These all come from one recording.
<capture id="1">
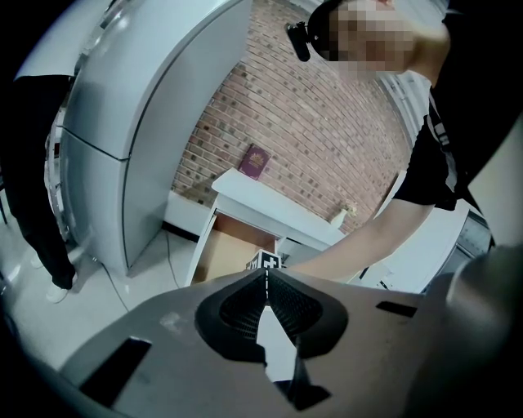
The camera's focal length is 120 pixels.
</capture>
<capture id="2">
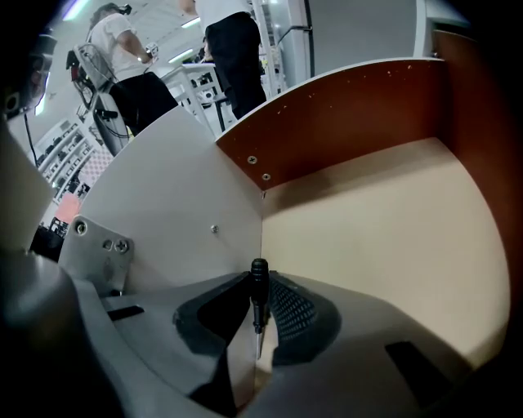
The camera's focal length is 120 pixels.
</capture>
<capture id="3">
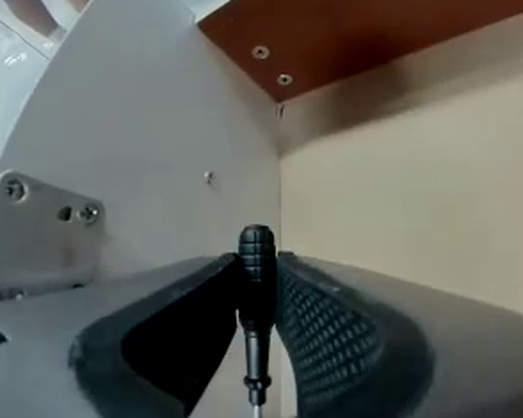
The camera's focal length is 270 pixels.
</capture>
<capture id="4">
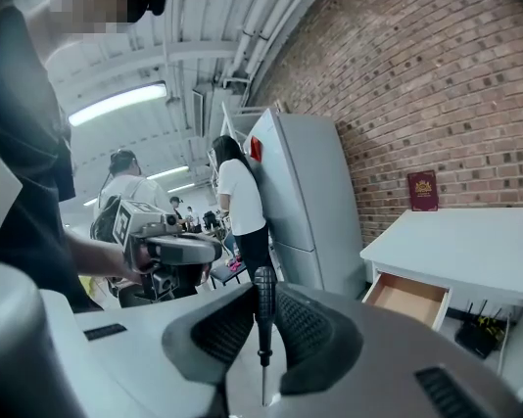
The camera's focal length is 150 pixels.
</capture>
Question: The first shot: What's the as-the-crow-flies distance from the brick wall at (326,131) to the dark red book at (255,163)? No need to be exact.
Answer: Approximately 0.65 meters

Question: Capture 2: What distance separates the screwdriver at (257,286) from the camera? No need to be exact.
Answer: Approximately 0.10 meters

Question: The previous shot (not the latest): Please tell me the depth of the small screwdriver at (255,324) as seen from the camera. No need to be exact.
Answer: Approximately 0.12 meters

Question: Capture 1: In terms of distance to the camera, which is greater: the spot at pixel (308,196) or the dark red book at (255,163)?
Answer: The spot at pixel (308,196)

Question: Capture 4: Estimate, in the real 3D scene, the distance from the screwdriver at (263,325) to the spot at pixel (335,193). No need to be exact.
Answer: Approximately 0.93 meters

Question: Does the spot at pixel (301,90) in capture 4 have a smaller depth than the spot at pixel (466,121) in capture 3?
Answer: No

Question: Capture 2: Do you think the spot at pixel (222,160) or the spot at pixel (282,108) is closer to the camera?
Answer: The spot at pixel (282,108)

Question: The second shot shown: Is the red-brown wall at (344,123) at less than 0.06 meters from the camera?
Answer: No

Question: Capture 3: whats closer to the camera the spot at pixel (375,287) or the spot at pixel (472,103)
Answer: The spot at pixel (375,287)

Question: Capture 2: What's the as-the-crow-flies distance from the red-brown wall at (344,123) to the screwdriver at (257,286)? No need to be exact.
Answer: Approximately 0.18 meters

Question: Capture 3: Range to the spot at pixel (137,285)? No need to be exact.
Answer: Approximately 0.08 meters

